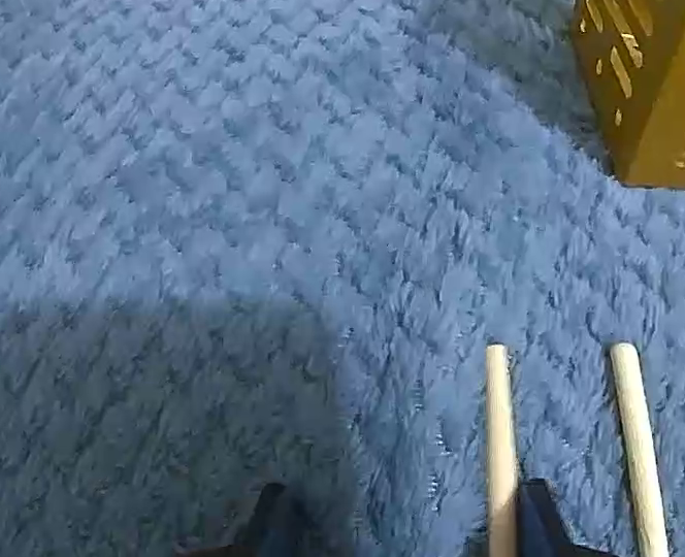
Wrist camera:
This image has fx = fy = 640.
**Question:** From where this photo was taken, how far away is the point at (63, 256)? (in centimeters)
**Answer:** about 15.9 centimeters

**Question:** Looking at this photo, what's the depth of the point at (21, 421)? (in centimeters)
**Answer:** about 13.5 centimeters

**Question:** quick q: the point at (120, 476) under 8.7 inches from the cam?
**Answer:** yes

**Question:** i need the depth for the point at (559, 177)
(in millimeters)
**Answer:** about 161 millimeters

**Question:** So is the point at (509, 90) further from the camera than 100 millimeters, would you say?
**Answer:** yes

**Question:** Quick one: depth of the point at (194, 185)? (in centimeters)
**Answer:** about 16.8 centimeters

